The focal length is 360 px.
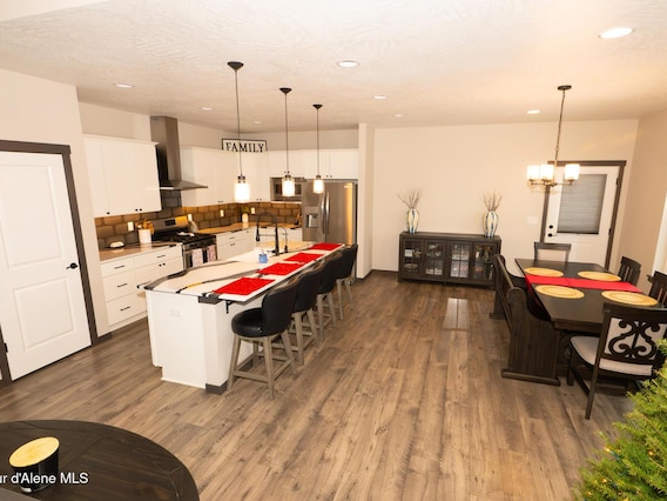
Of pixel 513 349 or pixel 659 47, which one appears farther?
pixel 513 349

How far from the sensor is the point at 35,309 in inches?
143

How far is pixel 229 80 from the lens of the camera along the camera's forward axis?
3.40 meters

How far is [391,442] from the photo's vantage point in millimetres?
2626

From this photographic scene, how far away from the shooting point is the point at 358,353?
13.1 feet

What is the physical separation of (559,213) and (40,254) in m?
7.11

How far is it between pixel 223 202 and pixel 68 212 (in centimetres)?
297

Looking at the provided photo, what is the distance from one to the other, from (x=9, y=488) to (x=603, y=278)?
4864 mm

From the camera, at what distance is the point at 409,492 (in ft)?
7.23

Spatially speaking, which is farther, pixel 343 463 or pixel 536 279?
pixel 536 279

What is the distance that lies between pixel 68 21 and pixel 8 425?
85.6 inches

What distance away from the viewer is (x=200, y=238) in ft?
19.2

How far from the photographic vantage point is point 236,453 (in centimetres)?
254

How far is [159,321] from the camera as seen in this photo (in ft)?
11.0

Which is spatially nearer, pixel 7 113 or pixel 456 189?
pixel 7 113

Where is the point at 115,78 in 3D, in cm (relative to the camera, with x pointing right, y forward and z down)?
(-203, 339, -161)

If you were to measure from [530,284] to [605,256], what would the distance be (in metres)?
3.15

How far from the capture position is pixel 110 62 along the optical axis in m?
2.93

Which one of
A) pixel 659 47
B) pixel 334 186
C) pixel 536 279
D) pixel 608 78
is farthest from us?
pixel 334 186

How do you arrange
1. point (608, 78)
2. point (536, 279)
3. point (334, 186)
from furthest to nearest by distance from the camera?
point (334, 186)
point (536, 279)
point (608, 78)

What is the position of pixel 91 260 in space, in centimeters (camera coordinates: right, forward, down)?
(-274, 412, 11)

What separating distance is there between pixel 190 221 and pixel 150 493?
559 centimetres

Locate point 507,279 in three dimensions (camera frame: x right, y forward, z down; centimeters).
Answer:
(173, 348, 28)
